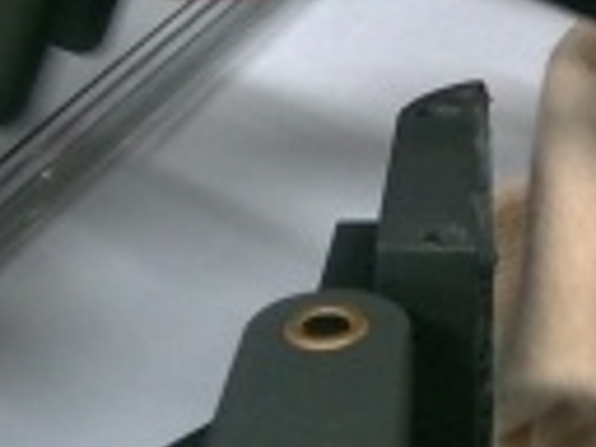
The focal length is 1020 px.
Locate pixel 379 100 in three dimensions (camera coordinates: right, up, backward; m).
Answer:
(0.014, 0.021, -0.169)

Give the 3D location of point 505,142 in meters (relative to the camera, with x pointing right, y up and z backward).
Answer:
(0.032, 0.013, -0.155)

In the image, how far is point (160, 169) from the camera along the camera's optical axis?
170 mm

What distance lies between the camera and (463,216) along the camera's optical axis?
7.4cm

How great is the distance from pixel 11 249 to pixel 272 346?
108mm

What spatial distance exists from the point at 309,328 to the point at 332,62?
11.6 cm

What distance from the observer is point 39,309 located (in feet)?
0.52

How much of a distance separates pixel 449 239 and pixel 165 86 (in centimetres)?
11.9

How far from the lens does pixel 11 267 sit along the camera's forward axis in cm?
16.4

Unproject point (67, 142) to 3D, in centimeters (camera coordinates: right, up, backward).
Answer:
(-3.7, 1.4, -17.8)

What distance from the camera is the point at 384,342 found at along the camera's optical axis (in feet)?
0.21

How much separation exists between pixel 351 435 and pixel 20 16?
0.190 ft

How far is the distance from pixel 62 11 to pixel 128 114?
8.0 cm

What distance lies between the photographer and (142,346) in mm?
147

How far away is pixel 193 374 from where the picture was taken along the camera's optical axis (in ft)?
0.46

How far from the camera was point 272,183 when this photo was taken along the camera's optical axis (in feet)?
0.53

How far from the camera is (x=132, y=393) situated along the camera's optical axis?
0.467 ft
